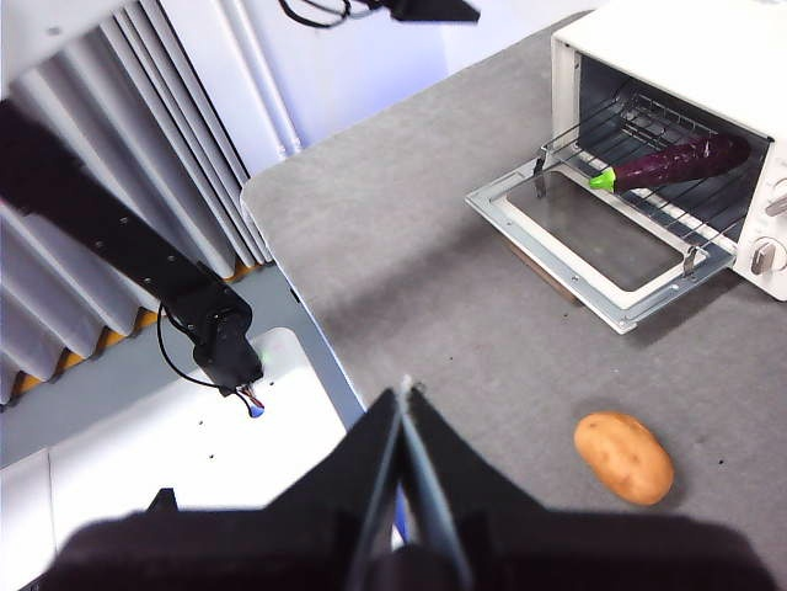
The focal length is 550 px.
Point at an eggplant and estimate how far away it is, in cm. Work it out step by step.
Pixel: (678, 160)
Endpoints: (666, 148), (673, 183)
Size in the image = sqrt((673 - 666)**2 + (183 - 148)**2) = 36 px
Real size ~ 4.0 cm
Distance from the camera = focal length * real size / size in the image = 550 * 4.0 / 36 = 61.1 cm
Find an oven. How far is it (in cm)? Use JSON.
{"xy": [688, 49], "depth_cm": 58.1}
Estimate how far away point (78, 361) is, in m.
1.789
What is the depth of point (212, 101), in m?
1.463
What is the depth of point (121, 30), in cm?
126.7
